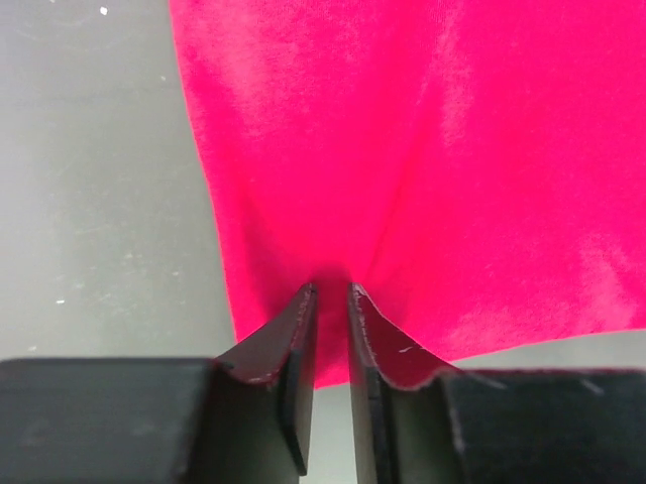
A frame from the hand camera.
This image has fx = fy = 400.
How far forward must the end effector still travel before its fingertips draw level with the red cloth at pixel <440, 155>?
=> 3.7 cm.
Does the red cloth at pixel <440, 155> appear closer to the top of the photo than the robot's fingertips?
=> Yes.
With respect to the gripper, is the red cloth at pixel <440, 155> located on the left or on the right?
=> Right.
